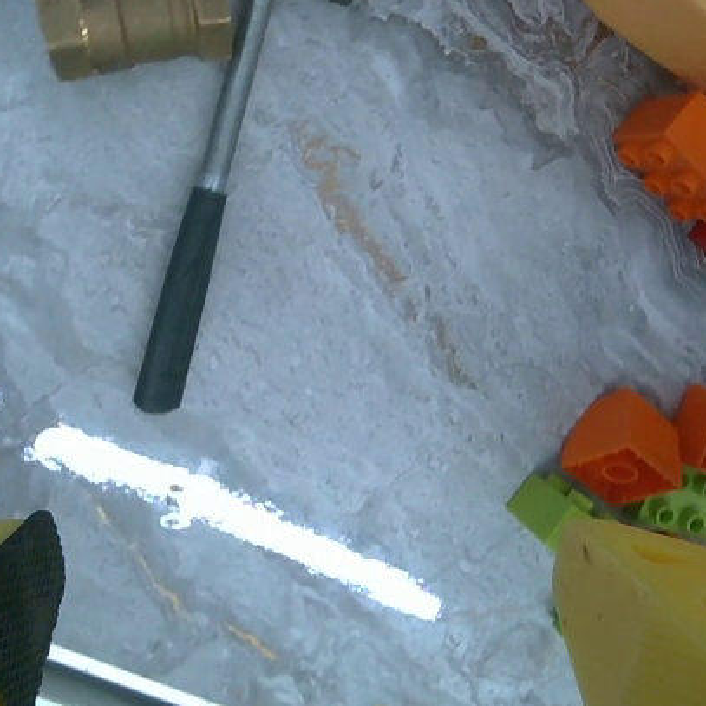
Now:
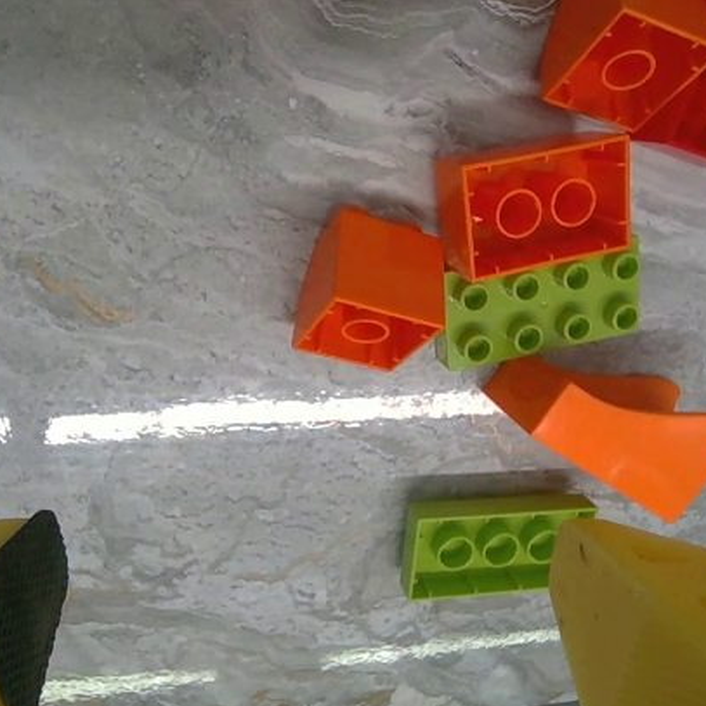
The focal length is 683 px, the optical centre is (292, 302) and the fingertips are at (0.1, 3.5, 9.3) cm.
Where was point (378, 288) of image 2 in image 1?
[652, 447]
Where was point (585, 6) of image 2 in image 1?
out of view
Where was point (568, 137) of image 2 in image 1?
out of view
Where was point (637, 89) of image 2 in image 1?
out of view
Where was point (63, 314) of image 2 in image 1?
[436, 363]
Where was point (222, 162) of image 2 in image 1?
[576, 321]
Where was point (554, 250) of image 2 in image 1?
out of view
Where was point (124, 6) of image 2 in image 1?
[577, 208]
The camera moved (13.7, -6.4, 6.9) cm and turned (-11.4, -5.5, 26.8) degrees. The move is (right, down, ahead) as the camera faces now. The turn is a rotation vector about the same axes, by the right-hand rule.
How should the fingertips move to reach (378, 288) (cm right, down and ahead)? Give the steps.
In image 1: (652, 447)
Lens distortion: small
Without the rotation = (652, 447) rotated by (11.4, 5.5, -26.8) degrees = (737, 115)
Disparity in x = 737 - 378 = 359 px
Pixels from centre = 737 - 292 = 445 px
Depth = (focal length * move right - pixels from centre * move ahead) / disparity = (683 * 13.7 - 445 * 6.9) / 359 = (9357.1 - 3070.5) / 359 = 6286.6 / 359 = 17.5 cm
Right of the camera = (x - centre x) * depth / focal length = (378 - 292) * 17.5 / 683 = 2.2 cm
Down from the camera = (y - centre y) * depth / focal length = (288 - 302) * 17.5 / 683 = -0.4 cm
From the fingertips = (right, down, depth) - fingertips = (2.2, -0.4, 17.5) - (0.1, 3.5, 9.3) = (2.1, -3.9, 8.2) cm
Would the fingertips close on that exact spot? no
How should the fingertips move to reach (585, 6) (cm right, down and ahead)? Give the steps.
In image 1: out of view, so can't triangulate
Depth ≈ 17.5 cm
Right of the camera = (x - centre x) * depth / focal length = (585 - 292) * 17.5 / 683 = 7.5 cm
Down from the camera = (y - centre y) * depth / focal length = (6 - 302) * 17.5 / 683 = -7.6 cm
From the fingertips = (right, down, depth) - fingertips = (7.5, -7.6, 17.5) - (0.1, 3.5, 9.3) = (7.4, -11.1, 8.2) cm
Would the fingertips close on that exact spot? no
